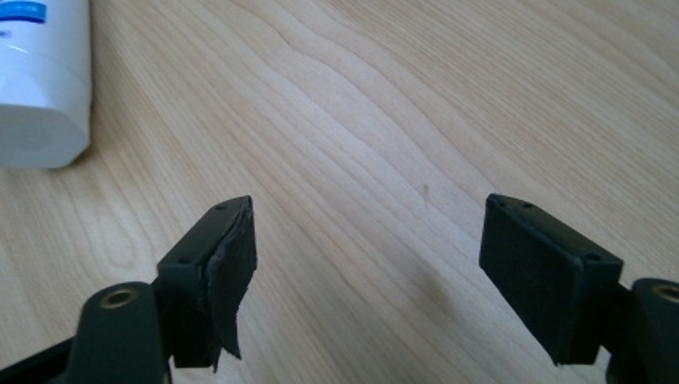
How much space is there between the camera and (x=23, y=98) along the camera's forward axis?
118mm

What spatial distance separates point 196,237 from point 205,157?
8.2 centimetres

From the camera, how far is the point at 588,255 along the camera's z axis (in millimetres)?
66

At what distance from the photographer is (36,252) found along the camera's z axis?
133 millimetres

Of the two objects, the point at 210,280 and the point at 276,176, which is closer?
the point at 210,280

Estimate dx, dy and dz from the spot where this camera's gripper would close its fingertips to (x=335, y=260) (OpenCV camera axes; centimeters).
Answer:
(-1.0, 1.7, 1.7)

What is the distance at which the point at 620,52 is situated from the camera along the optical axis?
0.540ft

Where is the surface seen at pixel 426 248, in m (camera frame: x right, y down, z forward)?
(0.033, 0.021, 0.130)

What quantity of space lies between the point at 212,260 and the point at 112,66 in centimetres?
15.1

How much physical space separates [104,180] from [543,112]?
0.191 meters

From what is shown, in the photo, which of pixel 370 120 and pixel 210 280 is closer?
pixel 210 280

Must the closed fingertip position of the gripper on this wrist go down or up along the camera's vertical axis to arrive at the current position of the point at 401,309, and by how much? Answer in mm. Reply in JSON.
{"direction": "down", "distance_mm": 33}

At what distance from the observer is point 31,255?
0.433 ft

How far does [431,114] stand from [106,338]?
13.8 centimetres

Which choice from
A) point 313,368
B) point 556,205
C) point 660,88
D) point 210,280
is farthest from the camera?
point 660,88

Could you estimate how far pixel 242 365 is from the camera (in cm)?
11.6

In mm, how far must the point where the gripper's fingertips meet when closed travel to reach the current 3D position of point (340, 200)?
28

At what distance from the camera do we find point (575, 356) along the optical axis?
0.068 m

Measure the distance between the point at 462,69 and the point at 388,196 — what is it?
7.4 centimetres

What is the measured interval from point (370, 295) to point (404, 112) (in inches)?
3.14

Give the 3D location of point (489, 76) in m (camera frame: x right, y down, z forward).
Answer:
(0.070, -0.054, 0.161)

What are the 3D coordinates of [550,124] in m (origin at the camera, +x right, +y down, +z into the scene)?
(0.092, -0.030, 0.150)

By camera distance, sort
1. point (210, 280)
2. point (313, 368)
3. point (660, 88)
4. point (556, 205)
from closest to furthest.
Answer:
point (210, 280)
point (313, 368)
point (556, 205)
point (660, 88)

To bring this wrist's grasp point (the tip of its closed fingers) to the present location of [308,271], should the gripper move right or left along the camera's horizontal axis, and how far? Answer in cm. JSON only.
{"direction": "left", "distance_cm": 2.0}

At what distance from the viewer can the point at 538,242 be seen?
7.4cm

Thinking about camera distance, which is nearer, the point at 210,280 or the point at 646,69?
the point at 210,280

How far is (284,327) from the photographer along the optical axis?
120mm
